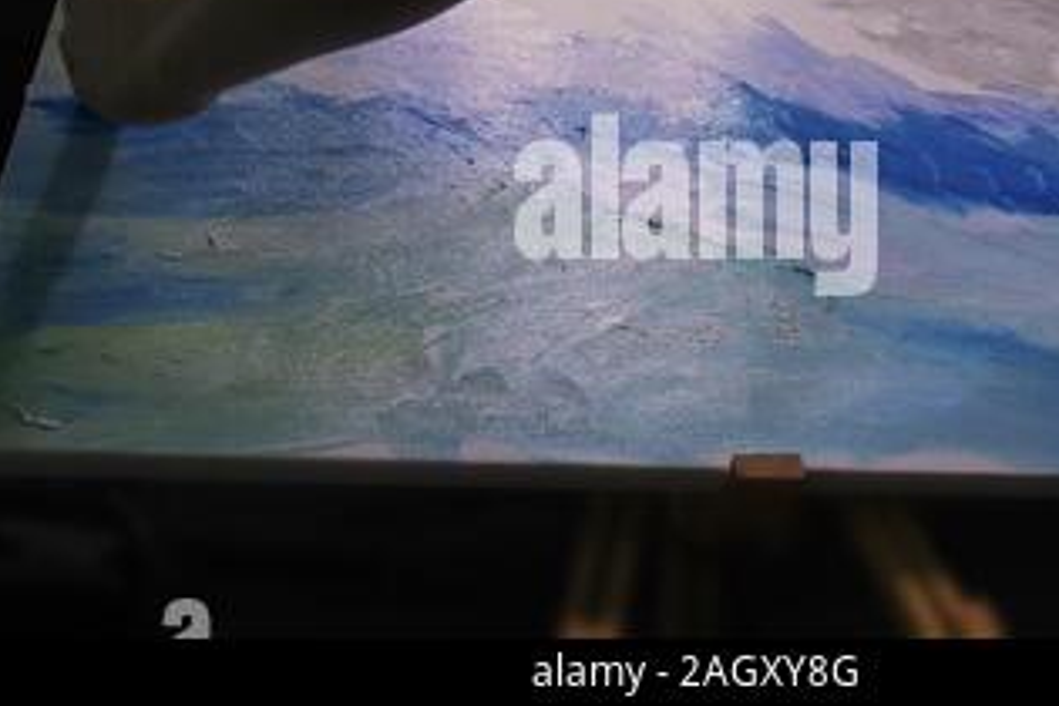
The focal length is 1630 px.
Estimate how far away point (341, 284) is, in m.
0.96
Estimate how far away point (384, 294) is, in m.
0.96
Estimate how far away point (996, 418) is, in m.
0.99
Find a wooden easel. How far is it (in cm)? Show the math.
Position in the image: (754, 522)
Edge pixels: (576, 553), (993, 606)
Apparent size = √((993 − 576)² + (606 − 553)²) = 420 px
True size ≈ 25.0 cm
Distance from the camera = focal length × true size ÷ apparent size = 1630 × 25.0 ÷ 420 = 97.0 cm
